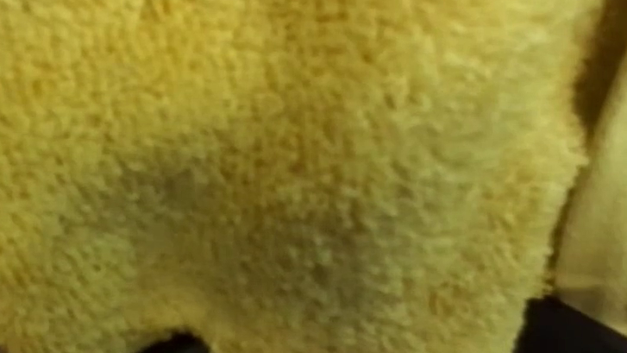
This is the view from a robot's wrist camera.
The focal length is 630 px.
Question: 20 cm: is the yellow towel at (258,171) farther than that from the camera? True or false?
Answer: False.

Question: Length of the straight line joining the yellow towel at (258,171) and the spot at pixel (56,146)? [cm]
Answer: About 3.7 cm.

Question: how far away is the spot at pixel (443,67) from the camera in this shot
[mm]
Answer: About 113 mm.

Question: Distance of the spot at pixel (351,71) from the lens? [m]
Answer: About 0.113 m.

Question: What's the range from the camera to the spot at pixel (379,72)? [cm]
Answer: About 11.2 cm.

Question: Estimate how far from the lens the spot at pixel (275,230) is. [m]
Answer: About 0.120 m.

